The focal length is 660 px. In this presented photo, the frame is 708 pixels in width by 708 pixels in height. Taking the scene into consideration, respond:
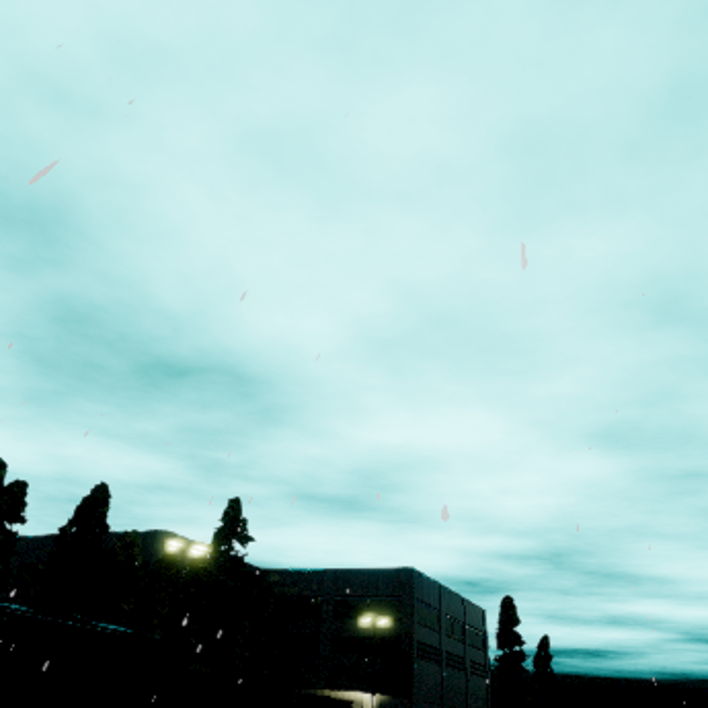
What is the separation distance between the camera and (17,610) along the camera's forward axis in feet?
55.7

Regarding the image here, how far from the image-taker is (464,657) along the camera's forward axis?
7512 centimetres

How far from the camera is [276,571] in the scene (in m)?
70.5

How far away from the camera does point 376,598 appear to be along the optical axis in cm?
6512

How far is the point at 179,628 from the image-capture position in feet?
140

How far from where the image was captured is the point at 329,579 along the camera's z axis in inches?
2659

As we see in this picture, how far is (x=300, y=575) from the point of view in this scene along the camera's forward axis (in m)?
69.2

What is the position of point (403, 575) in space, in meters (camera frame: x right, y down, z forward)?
(4.39, 19.60, 64.74)

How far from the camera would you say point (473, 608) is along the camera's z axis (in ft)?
265

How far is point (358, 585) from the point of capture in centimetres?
6634
